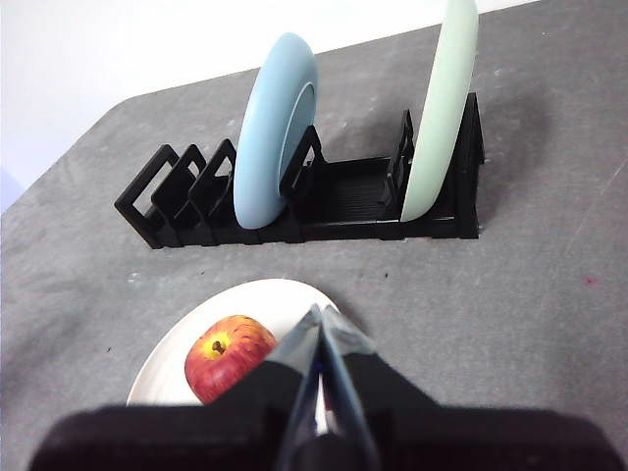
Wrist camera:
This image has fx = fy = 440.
Operator: What's the camera depth reading for the spot at pixel (613, 70)? Answer in a sentence.
Robot: The distance from the camera to the spot at pixel (613, 70) comes out to 49.2 cm.
Operator: What's the distance from my viewpoint to the spot at pixel (266, 198)? Answer in a sentence.
Robot: The z-distance from the camera to the spot at pixel (266, 198) is 41.2 cm.
Operator: At what distance from the camera does the spot at pixel (565, 198) appear? Answer in a sentence.
Robot: In camera coordinates, the spot at pixel (565, 198) has a depth of 39.3 cm.
Operator: what depth is the spot at pixel (108, 181) at
Answer in a sentence.
Robot: The distance between the lens and the spot at pixel (108, 181) is 75.7 cm.
Operator: Quick one: the spot at pixel (451, 238) or the spot at pixel (299, 249), which is farther out from the camera? Answer in a sentence.
Robot: Of the spot at pixel (299, 249) and the spot at pixel (451, 238), the one with the larger depth is the spot at pixel (299, 249).
